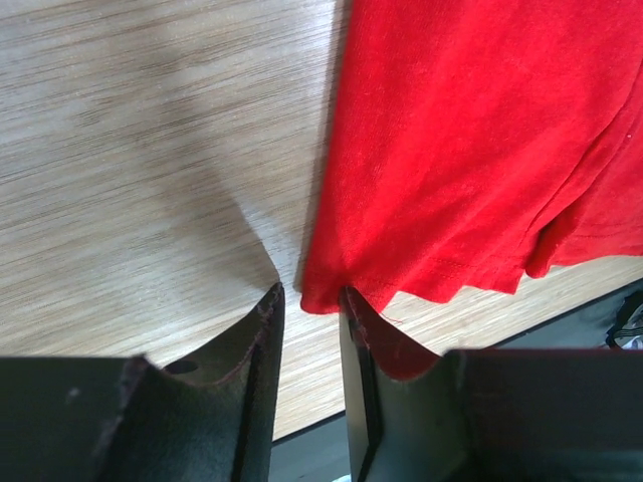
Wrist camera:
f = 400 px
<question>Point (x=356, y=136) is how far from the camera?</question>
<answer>11.3 cm</answer>
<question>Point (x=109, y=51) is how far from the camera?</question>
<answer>8.2 cm</answer>
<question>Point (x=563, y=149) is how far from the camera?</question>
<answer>15.0 cm</answer>
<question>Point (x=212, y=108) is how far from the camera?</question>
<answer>9.7 cm</answer>
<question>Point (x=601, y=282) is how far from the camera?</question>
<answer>26.2 cm</answer>
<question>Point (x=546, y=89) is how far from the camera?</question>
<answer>12.9 cm</answer>
